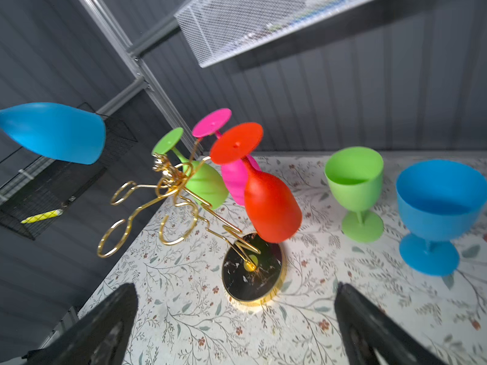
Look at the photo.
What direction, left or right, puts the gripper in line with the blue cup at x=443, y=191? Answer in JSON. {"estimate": "right"}
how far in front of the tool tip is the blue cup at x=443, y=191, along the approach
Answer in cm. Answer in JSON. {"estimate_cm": 18.3}
